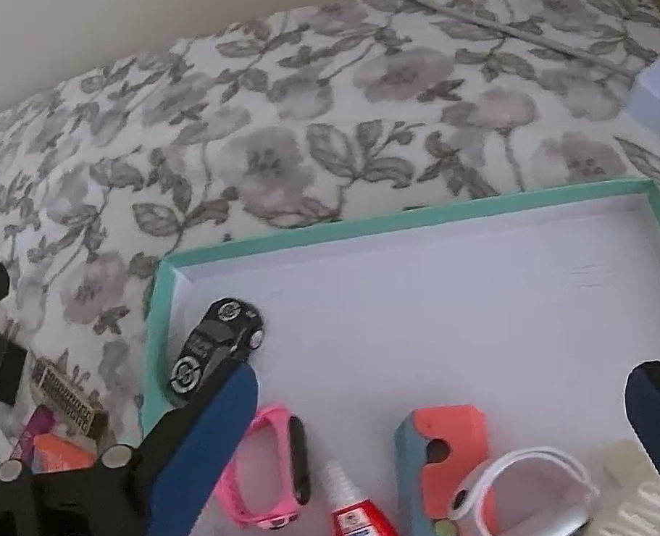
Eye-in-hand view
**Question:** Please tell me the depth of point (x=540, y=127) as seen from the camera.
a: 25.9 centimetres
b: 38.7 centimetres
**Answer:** a

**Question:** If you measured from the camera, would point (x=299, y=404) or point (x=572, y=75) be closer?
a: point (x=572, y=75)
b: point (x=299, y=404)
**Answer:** b

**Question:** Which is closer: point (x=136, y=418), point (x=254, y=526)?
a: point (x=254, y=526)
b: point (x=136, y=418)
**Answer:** a

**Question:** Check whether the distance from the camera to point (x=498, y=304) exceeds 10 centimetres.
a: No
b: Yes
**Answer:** b

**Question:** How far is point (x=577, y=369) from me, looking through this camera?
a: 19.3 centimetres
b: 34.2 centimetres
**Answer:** a

